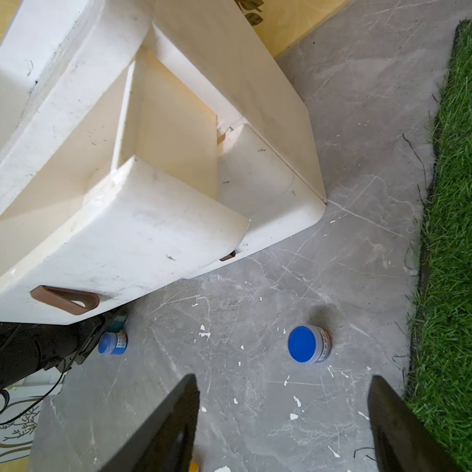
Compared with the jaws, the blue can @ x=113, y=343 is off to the left.
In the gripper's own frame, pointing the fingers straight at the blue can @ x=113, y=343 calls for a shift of 27.2 centimeters left and 25.3 centimeters down.
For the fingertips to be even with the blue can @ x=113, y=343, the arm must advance 25.3 centimeters.
